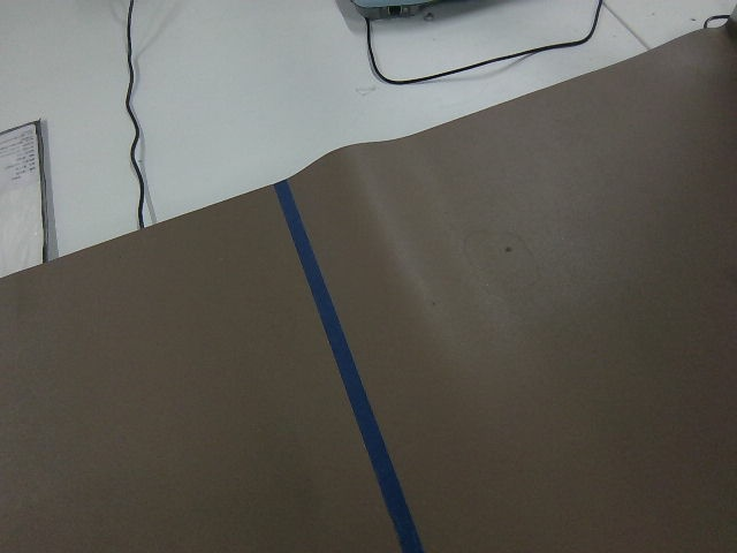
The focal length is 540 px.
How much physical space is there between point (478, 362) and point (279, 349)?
0.387ft

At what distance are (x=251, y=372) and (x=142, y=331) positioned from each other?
0.263 ft

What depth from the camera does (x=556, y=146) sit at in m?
0.375

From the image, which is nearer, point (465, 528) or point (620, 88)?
point (465, 528)

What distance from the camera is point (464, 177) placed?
370mm

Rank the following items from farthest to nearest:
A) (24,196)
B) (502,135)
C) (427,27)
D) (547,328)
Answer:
1. (427,27)
2. (24,196)
3. (502,135)
4. (547,328)

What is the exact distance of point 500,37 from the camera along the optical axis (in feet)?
1.953

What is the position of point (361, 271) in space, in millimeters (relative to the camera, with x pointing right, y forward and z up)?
(-5, 343, 5)

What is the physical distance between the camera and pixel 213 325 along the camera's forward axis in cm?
33.6

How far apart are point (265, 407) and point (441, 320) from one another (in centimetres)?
11.4

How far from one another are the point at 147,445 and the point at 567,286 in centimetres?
26.1

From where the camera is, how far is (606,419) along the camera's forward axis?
28.3cm

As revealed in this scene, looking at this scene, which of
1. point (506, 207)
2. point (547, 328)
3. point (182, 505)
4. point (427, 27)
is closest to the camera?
point (182, 505)

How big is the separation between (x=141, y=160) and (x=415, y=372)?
0.407 metres

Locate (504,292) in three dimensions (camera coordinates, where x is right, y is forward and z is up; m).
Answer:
(0.083, 0.326, -0.008)

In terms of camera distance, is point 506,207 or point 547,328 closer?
point 547,328

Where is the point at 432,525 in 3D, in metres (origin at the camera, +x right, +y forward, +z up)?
(0.032, 0.267, -0.123)

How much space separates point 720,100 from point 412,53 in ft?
1.053

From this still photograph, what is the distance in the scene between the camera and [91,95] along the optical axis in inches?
24.27

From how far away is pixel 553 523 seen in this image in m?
0.262

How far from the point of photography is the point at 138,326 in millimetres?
341

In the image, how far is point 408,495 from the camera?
275 millimetres

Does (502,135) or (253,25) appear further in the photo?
(253,25)
